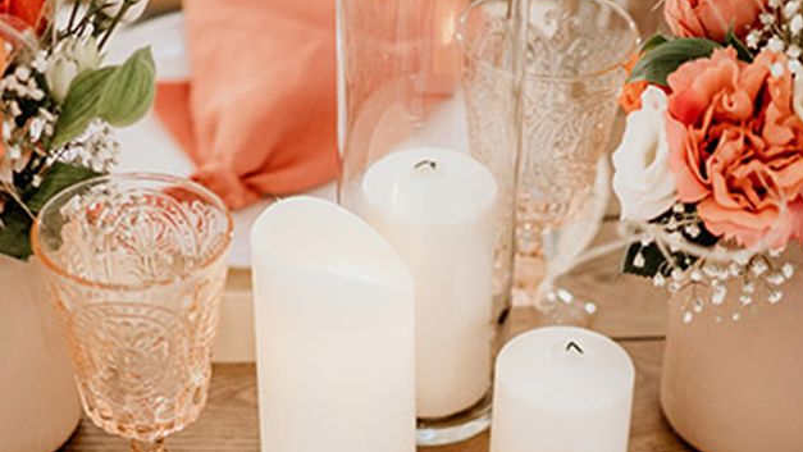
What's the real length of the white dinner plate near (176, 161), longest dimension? Roughly 26.4 centimetres.
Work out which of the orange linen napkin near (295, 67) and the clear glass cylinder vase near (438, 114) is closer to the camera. The clear glass cylinder vase.
